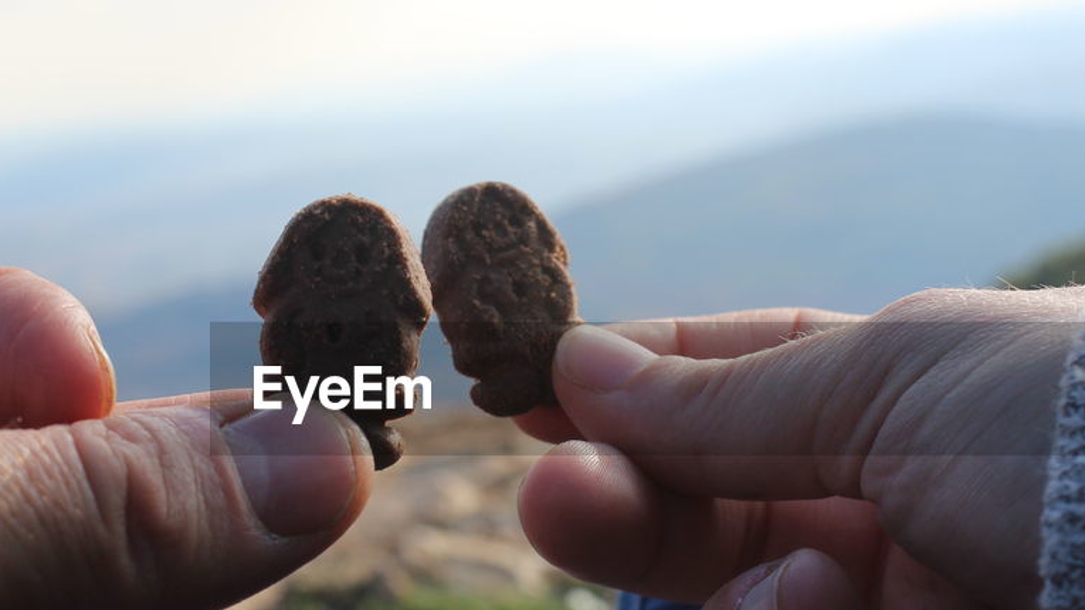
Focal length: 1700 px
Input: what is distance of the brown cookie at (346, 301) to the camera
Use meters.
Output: Measured from the camera, the brown cookie at (346, 301) is 0.231 meters away.
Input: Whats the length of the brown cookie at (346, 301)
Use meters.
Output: The span of the brown cookie at (346, 301) along its longest direction is 0.037 meters.
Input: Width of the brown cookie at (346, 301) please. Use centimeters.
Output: Edge to edge, the brown cookie at (346, 301) spans 2.3 centimeters.
